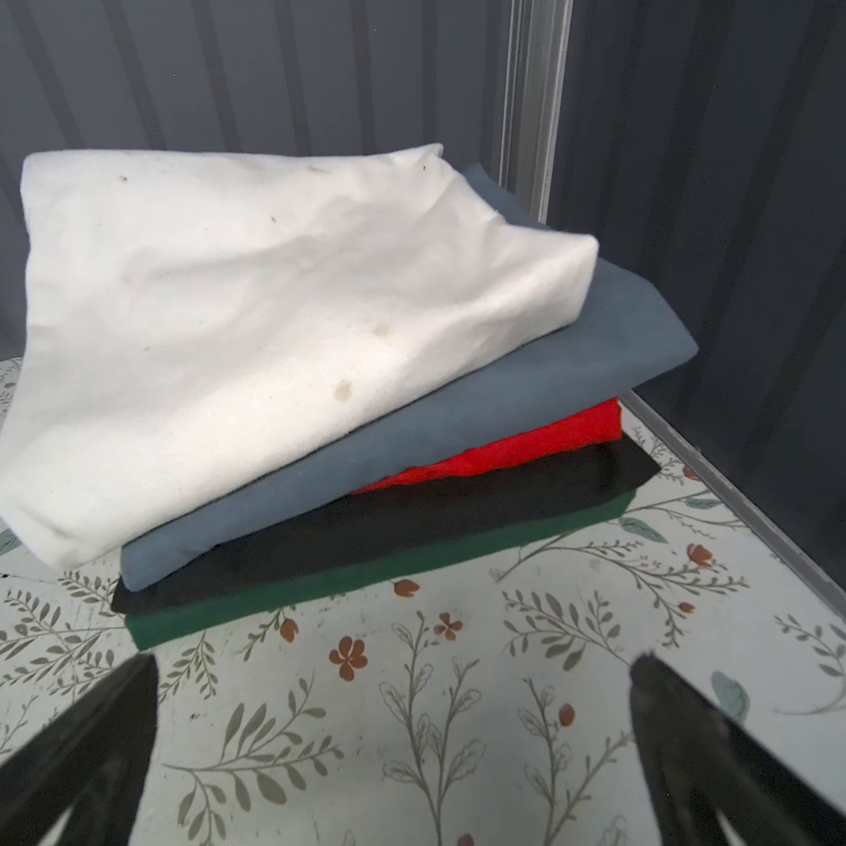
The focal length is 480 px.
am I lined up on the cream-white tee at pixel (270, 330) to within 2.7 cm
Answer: no
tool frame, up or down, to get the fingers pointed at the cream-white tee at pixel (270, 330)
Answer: up
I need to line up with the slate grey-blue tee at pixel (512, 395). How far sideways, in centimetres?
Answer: 5.0 cm to the right
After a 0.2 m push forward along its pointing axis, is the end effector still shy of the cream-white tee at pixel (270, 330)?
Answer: no
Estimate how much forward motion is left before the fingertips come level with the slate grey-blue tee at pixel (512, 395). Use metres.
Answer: roughly 0.115 m
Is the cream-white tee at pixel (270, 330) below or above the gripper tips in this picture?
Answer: above
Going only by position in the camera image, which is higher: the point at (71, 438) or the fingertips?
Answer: the point at (71, 438)
